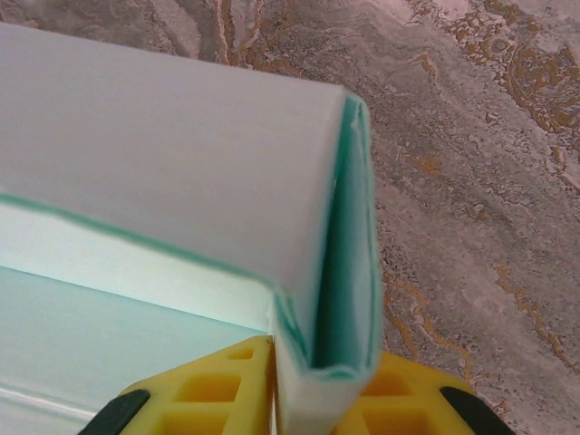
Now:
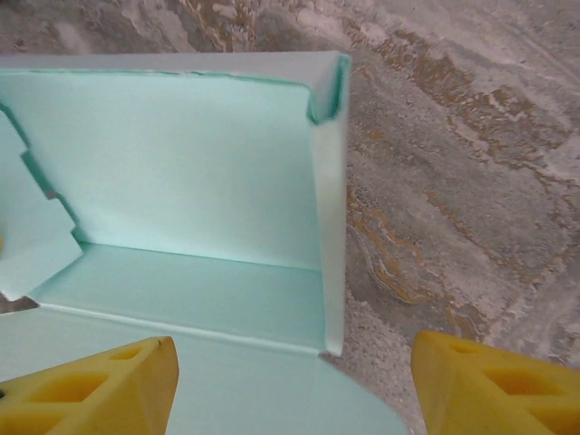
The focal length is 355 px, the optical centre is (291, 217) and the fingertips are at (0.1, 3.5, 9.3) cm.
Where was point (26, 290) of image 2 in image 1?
out of view
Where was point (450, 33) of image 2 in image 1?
[577, 12]
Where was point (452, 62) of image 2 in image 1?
[574, 60]
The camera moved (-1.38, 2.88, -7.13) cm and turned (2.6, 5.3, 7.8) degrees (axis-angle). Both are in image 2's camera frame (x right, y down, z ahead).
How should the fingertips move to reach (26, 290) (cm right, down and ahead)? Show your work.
Same point in image 1: out of view, so can't triangulate
Estimated depth: about 16.8 cm
Right of the camera: about -12.7 cm
Down from the camera: about 3.5 cm
Offset = (right, down, depth) - fingertips = (-12.7, 3.5, 16.8) - (0.1, 3.5, 9.3) = (-12.8, 0.0, 7.5) cm
Between the fingers? no
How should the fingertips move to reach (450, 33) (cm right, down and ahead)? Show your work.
Same point in image 1: (577, 12)
Lens distortion: small
Without the rotation = (577, 12) rotated by (-2.6, -5.3, -7.8) degrees = (494, 13)
Disparity in x = 494 - 450 = 44 px
Pixels from centre = 494 - 291 = 203 px
Depth = (focal length * move right - pixels from centre * move ahead) / disparity = (355 * (-1.38) - 203 * (-7.13)) / 44 = (-489.9 - (-1447.39)) / 44 = 957.49 / 44 = 21.8 cm
Right of the camera: about 9.9 cm
Down from the camera: about -11.4 cm
Offset = (right, down, depth) - fingertips = (9.9, -11.4, 21.8) - (0.1, 3.5, 9.3) = (9.8, -14.9, 12.5) cm
Between the fingers? no
